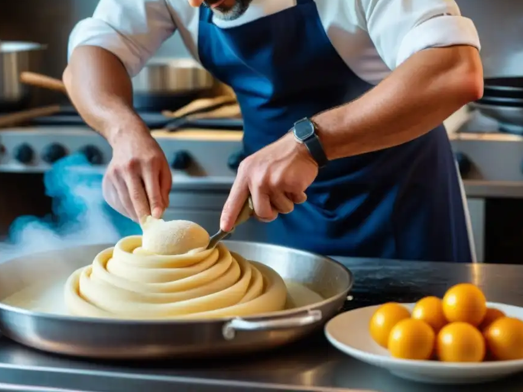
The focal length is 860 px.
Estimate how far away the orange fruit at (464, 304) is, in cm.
114.8
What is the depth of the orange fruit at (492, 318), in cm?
117.6
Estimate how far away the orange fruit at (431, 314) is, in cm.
116.5
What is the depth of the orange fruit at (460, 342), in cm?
108.9
